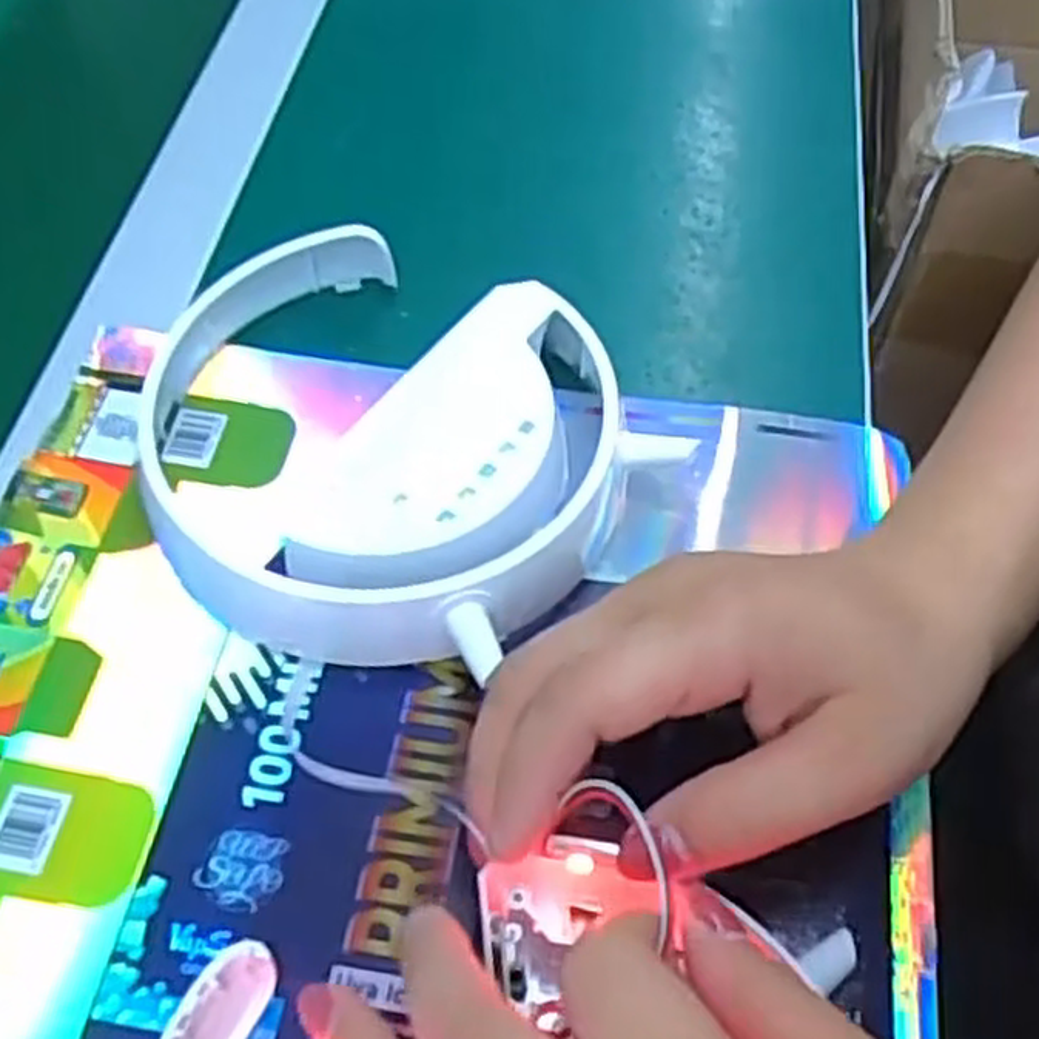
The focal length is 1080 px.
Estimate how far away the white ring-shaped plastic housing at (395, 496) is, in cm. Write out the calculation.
Edges: (138, 445), (619, 445)
Real span ≈ 15.2 cm
Apparent span = 619 − 138 = 481 px
Distance = focal length × real span / apparent span = 1080 × 15.2 / 481 = 34.1 cm
